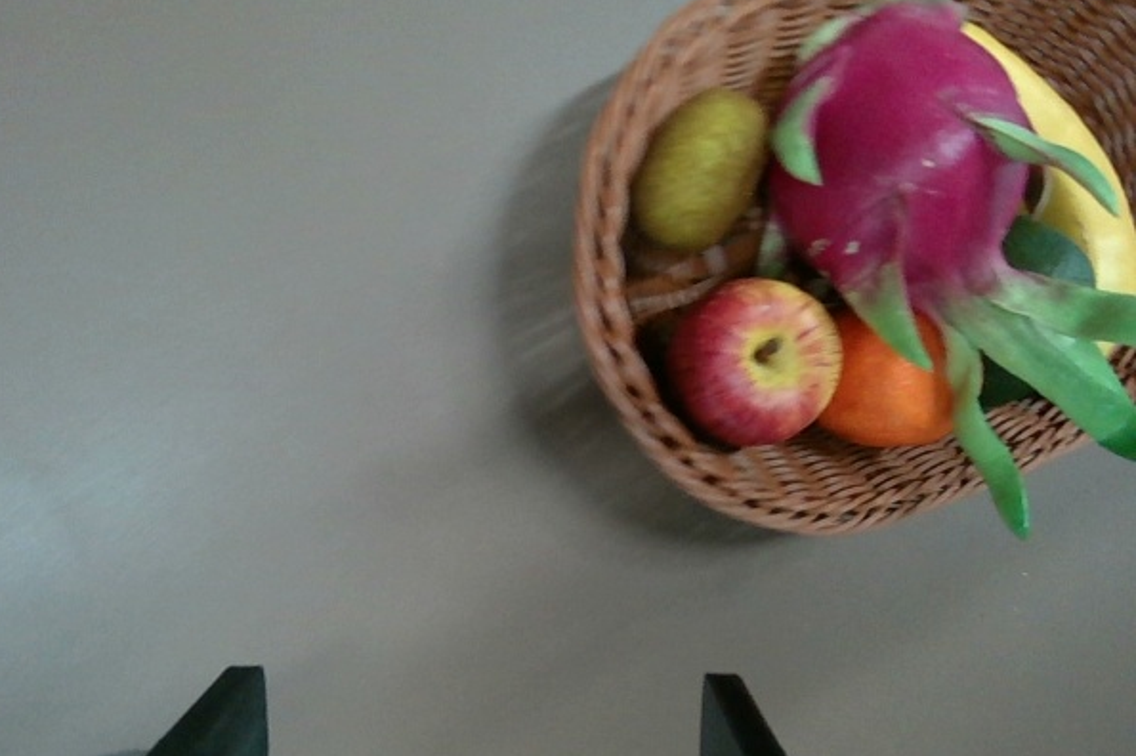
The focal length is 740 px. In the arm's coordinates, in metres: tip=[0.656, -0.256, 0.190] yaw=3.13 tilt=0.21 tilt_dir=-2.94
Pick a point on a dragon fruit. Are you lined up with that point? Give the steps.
Dragon fruit: pixel (904, 142)
Going straight down, the gripper lands at: (427, 552)
Error right in the image: about 0.174 m
Error up in the image: about 0.164 m
Image right, in the arm's axes = (cos(yaw), sin(yaw)) = (cos(3.13), sin(3.13)) = (-1.000, 0.012)
Image up, in the arm's axes = (-sin(yaw), cos(yaw)) = (-0.012, -1.000)
Move = error right * image right + error up * image up = 0.174 * (-1.000, 0.012) + 0.164 * (-0.012, -1.000) = (-0.176, -0.162) m
Goal = tip + move = (0.656, -0.256) + (-0.176, -0.162) = (0.480, -0.418) m
Length of the move = sqrt((-0.176)^2 + (-0.162)^2) = 0.239 m
Lined up (within 0.02 m)? 0.239 >= 0.02, so no
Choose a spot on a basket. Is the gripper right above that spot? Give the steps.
Basket: pixel (816, 483)
Going straight down, the gripper lands at: (427, 552)
Error right in the image: about 0.168 m
Error up in the image: about 0.032 m
Image right, in the arm's axes = (cos(yaw), sin(yaw)) = (cos(3.13), sin(3.13)) = (-1.000, 0.012)
Image up, in the arm's axes = (-sin(yaw), cos(yaw)) = (-0.012, -1.000)
Move = error right * image right + error up * image up = 0.168 * (-1.000, 0.012) + 0.032 * (-0.012, -1.000) = (-0.168, -0.030) m
Goal = tip + move = (0.656, -0.256) + (-0.168, -0.030) = (0.488, -0.286) m
Length of the move = sqrt((-0.168)^2 + (-0.030)^2) = 0.171 m
Lined up (within 0.02 m)? 0.171 >= 0.02, so no
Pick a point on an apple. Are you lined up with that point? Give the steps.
Apple: pixel (757, 352)
Going straight down, the gripper lands at: (427, 552)
Error right in the image: about 0.133 m
Error up in the image: about 0.089 m
Image right, in the arm's axes = (cos(yaw), sin(yaw)) = (cos(3.13), sin(3.13)) = (-1.000, 0.012)
Image up, in the arm's axes = (-sin(yaw), cos(yaw)) = (-0.012, -1.000)
Move = error right * image right + error up * image up = 0.133 * (-1.000, 0.012) + 0.089 * (-0.012, -1.000) = (-0.134, -0.087) m
Goal = tip + move = (0.656, -0.256) + (-0.134, -0.087) = (0.522, -0.343) m
Length of the move = sqrt((-0.134)^2 + (-0.087)^2) = 0.160 m
Lined up (within 0.02 m)? 0.160 >= 0.02, so no
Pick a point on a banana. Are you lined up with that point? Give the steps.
Banana: pixel (1104, 235)
Going straight down, the gripper lands at: (427, 552)
Error right in the image: about 0.328 m
Error up in the image: about 0.146 m
Image right, in the arm's axes = (cos(yaw), sin(yaw)) = (cos(3.13), sin(3.13)) = (-1.000, 0.012)
Image up, in the arm's axes = (-sin(yaw), cos(yaw)) = (-0.012, -1.000)
Move = error right * image right + error up * image up = 0.328 * (-1.000, 0.012) + 0.146 * (-0.012, -1.000) = (-0.330, -0.142) m
Goal = tip + move = (0.656, -0.256) + (-0.330, -0.142) = (0.326, -0.398) m
Length of the move = sqrt((-0.330)^2 + (-0.142)^2) = 0.359 m
Lined up (within 0.02 m)? 0.359 >= 0.02, so no
